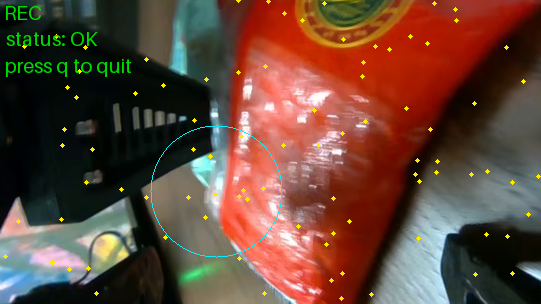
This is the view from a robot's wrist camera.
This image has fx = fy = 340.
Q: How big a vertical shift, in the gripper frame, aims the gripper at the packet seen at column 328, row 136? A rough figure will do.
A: 4 cm up
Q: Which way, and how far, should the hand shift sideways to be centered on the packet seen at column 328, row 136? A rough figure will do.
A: 1 cm to the right
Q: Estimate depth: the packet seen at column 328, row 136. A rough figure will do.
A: 9 cm
